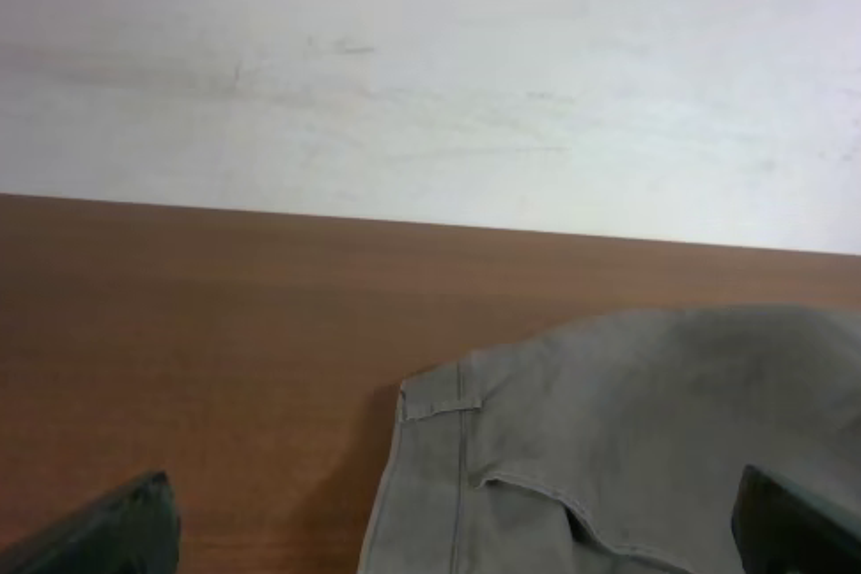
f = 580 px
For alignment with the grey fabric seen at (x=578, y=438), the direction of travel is right.
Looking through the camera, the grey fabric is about 364mm away.
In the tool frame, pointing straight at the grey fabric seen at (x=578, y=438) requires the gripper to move down.
